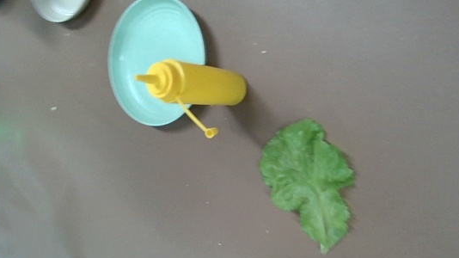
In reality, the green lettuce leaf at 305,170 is 13.8 cm wide.
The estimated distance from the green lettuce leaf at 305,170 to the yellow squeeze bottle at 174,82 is 19.4 cm.
